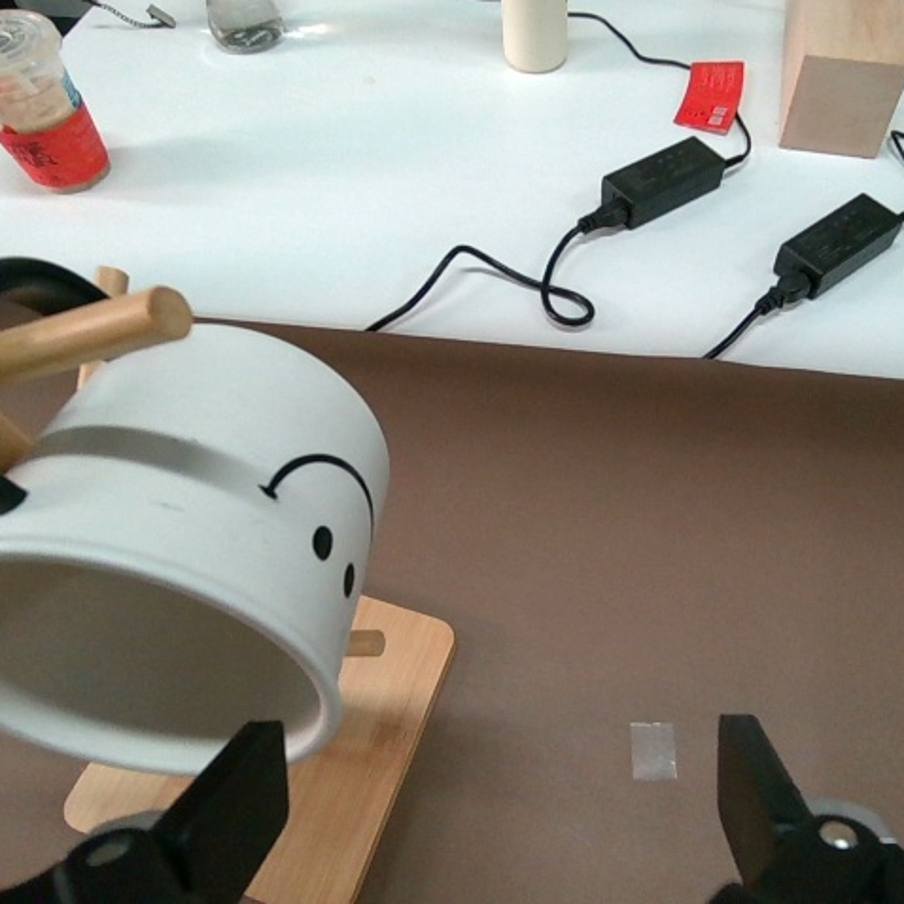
To line the gripper up with the cup at (195, 483), it should move 6.7 cm to the left and 5.7 cm up.
